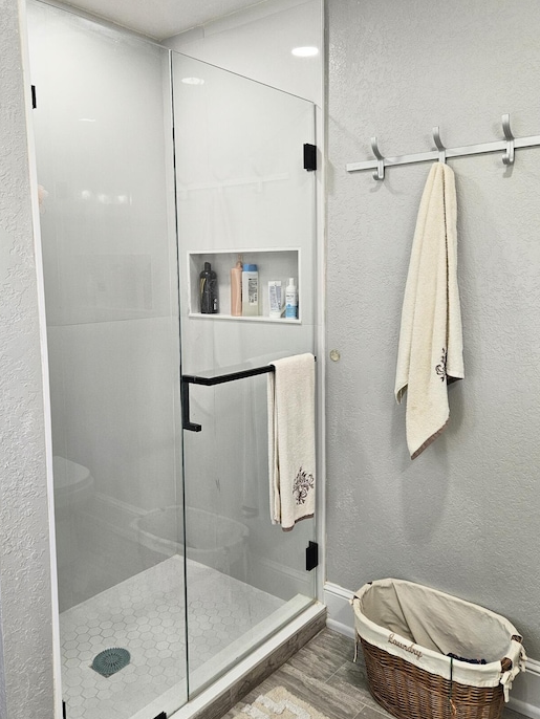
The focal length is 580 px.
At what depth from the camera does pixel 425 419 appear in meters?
1.75

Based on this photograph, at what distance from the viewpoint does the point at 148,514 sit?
176cm

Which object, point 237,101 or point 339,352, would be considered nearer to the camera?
point 237,101

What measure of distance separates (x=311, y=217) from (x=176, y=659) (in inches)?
58.3

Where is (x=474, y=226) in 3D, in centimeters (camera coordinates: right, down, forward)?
(61, -40, 169)

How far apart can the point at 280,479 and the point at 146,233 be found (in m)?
0.90

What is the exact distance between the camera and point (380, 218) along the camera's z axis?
1884 millimetres

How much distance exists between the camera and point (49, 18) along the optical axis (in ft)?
4.34

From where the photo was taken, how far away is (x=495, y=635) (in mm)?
1773

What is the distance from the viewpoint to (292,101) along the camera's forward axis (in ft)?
6.27

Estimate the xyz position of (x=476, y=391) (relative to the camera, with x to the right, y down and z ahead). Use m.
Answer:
(0.63, 0.10, 1.76)

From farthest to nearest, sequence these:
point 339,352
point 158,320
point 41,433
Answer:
point 339,352 → point 158,320 → point 41,433

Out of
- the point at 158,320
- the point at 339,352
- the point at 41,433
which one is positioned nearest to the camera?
the point at 41,433

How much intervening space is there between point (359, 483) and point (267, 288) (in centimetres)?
77

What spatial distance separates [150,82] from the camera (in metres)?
1.50

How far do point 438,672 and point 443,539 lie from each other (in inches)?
15.5

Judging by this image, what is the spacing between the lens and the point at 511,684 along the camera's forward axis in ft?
5.27

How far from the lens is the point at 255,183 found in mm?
1853

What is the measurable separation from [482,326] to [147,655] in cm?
137

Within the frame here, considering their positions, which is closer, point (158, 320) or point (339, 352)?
point (158, 320)

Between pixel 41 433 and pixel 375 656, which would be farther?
pixel 375 656

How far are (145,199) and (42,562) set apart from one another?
0.95 meters

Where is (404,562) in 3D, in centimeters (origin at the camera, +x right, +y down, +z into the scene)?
(46, 69, 200)
